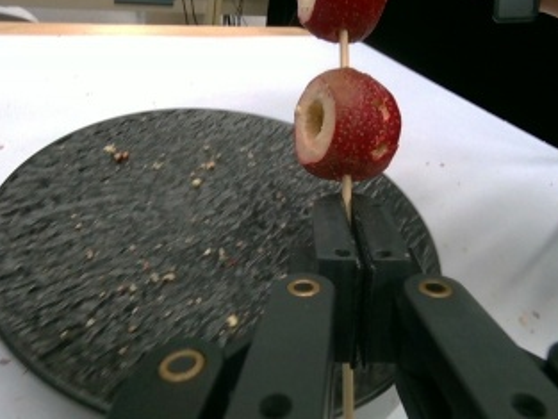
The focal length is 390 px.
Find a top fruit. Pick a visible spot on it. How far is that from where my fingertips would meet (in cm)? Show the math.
Where the fingertips would meet: at (340, 230), depth ~ 11.4 cm
Top fruit: at (334, 11), depth ~ 10.4 cm
Ahead = object depth - fingertip depth = 10.4 - 11.4 = -1.0 cm
Right of the fingertips ~ -0.2 cm
Down from the fingertips ~ -6.0 cm
Total distance = sqrt(ahead**2 + right**2 + down**2) = sqrt((-1.0)**2 + (-0.2)**2 + (-6.0)**2) = 6.1 cm
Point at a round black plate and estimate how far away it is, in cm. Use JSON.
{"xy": [145, 223], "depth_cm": 18.8}
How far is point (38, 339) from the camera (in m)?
0.123
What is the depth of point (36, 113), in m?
0.253
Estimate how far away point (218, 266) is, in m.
0.180
